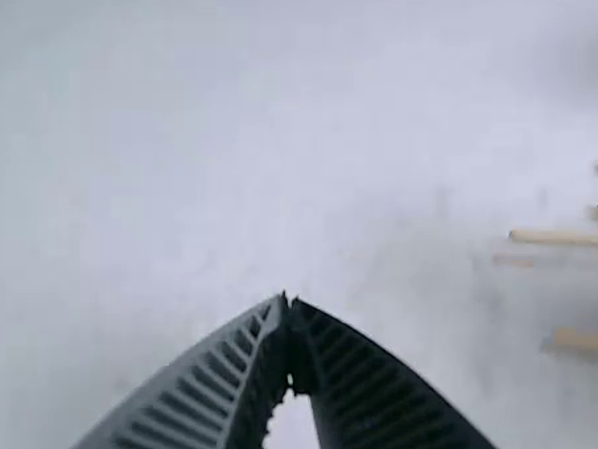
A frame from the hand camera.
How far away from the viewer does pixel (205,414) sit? 10.0 cm.
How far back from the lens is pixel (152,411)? 10.0 cm.
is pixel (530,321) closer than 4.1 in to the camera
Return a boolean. False
